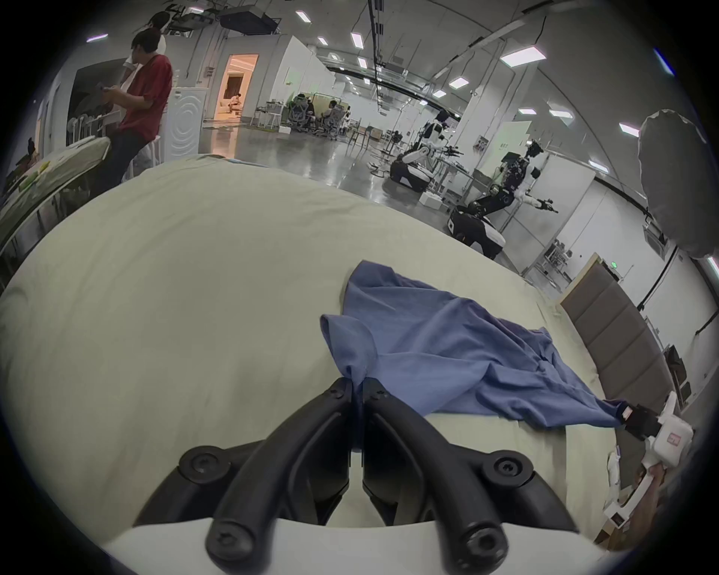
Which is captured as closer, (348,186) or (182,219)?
(182,219)

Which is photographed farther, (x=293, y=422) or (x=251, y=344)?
(x=251, y=344)

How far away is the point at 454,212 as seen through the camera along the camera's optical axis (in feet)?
7.390

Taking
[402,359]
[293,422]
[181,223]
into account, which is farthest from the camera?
[181,223]

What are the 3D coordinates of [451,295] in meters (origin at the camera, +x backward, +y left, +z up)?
(-0.379, -0.175, -0.012)

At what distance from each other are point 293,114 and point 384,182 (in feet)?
12.951

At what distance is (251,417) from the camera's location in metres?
0.153

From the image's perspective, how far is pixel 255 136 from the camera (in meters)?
3.309

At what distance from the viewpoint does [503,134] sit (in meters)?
2.609

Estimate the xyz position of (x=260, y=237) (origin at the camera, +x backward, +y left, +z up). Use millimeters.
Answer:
(-338, 171, 88)

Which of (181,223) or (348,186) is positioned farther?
(348,186)

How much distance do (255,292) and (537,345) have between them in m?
0.586

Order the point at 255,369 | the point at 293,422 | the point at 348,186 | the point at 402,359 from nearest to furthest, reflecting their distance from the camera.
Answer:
1. the point at 293,422
2. the point at 255,369
3. the point at 402,359
4. the point at 348,186

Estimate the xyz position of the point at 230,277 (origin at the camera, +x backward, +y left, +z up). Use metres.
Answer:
(-0.254, 0.175, 0.014)

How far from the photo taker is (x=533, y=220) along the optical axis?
2187 mm

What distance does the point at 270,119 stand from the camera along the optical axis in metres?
4.143

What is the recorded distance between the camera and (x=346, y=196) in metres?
0.635

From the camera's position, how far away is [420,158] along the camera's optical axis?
10.921 ft

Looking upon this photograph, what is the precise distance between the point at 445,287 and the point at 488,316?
0.114m

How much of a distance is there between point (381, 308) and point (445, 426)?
18.5 centimetres

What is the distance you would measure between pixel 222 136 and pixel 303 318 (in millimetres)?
4781

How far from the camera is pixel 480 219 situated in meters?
2.038

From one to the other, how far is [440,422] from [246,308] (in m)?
0.272
